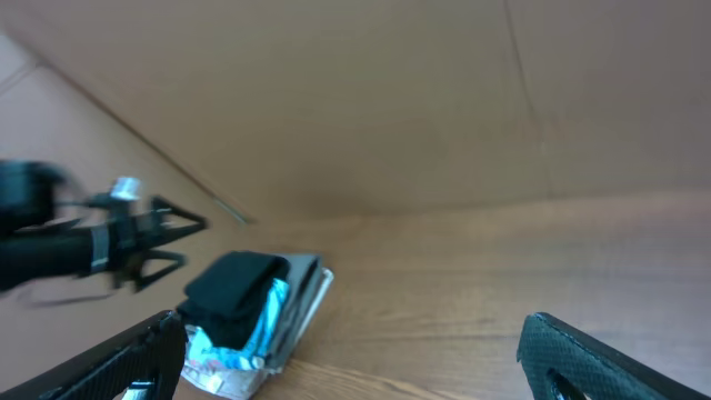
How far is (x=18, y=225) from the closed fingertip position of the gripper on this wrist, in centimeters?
44.3

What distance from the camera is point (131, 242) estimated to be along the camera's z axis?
0.417m

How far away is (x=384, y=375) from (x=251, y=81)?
573 millimetres

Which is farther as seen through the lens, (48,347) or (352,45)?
(48,347)

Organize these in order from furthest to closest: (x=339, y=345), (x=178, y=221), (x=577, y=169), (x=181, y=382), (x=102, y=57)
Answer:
1. (x=181, y=382)
2. (x=102, y=57)
3. (x=339, y=345)
4. (x=577, y=169)
5. (x=178, y=221)

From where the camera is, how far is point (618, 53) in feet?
1.482

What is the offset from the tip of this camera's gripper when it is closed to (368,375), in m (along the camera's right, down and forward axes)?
(0.027, 0.263, 0.511)

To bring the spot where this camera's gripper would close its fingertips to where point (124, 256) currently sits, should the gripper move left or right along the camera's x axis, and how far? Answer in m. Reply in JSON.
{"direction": "left", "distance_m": 0.267}

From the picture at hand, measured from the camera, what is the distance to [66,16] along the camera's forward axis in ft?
2.269

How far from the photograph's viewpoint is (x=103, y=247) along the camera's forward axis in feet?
1.350

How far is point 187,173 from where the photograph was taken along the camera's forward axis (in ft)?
3.407

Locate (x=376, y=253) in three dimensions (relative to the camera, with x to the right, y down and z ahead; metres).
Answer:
(0.052, 0.122, 0.795)

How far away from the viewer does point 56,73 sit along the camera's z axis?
847 mm

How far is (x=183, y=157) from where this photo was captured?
3.180 ft

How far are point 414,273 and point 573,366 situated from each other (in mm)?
645

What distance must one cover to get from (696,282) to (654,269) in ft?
0.140

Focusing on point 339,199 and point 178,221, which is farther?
point 339,199

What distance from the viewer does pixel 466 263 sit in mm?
663

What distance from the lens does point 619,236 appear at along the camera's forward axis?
558 mm

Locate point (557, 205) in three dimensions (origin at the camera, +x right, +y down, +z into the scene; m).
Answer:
(0.373, 0.012, 0.654)

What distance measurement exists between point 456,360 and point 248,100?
601 millimetres

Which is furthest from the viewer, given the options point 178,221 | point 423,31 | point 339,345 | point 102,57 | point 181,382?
point 181,382

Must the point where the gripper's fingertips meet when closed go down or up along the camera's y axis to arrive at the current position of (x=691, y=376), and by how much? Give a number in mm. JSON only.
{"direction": "down", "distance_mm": 168}

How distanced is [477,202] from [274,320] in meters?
0.472

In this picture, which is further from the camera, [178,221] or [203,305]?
[203,305]

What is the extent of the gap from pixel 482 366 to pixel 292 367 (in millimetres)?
357

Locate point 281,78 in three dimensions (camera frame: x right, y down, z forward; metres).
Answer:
(-0.127, -0.216, 0.648)
